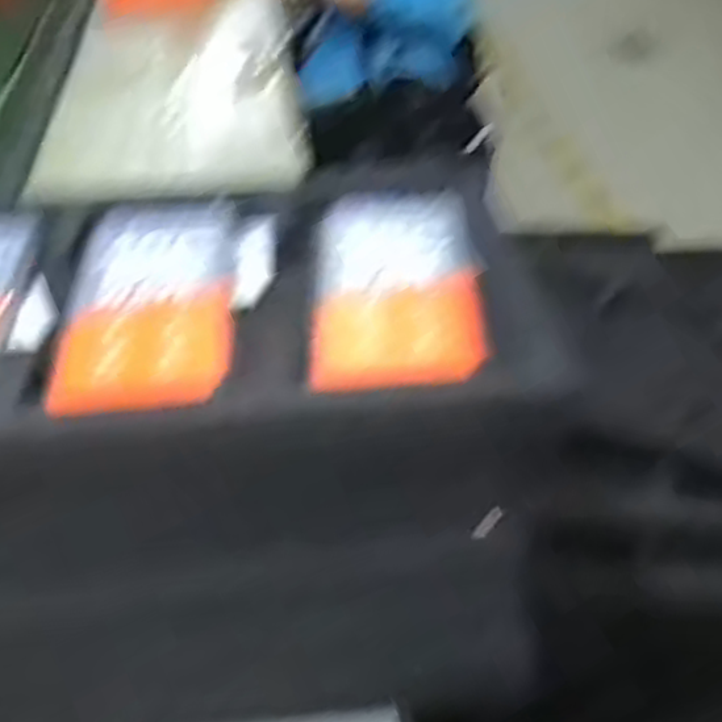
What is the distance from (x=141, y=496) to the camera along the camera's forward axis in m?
0.456

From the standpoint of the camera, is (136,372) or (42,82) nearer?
(136,372)

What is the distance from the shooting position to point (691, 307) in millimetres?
862

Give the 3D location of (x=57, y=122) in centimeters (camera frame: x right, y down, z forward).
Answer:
(-38.8, -30.4, 122.7)

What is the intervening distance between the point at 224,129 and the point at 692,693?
0.868m

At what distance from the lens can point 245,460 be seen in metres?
0.445

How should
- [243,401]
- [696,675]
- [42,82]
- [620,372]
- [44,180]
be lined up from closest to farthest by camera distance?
1. [243,401]
2. [620,372]
3. [696,675]
4. [44,180]
5. [42,82]

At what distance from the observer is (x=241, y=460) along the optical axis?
0.446 metres

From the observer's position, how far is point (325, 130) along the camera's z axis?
1.712m

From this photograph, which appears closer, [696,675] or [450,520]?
[450,520]

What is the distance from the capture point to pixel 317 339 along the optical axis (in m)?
0.452

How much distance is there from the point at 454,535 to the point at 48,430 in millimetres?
196

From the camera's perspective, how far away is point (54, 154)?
46.74 inches

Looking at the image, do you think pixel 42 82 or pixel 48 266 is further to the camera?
pixel 42 82

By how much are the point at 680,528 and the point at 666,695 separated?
0.249 meters

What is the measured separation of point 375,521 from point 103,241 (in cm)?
21.8

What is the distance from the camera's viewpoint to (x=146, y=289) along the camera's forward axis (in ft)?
1.655

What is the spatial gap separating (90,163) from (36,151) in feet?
0.218

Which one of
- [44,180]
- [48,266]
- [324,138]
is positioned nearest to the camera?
[48,266]

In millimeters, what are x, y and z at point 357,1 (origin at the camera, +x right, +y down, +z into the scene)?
(-7, -631, 1655)

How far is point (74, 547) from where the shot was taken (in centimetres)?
47.0

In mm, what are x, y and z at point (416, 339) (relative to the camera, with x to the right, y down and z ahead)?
(26, -10, 451)

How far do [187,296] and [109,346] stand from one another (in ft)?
0.189
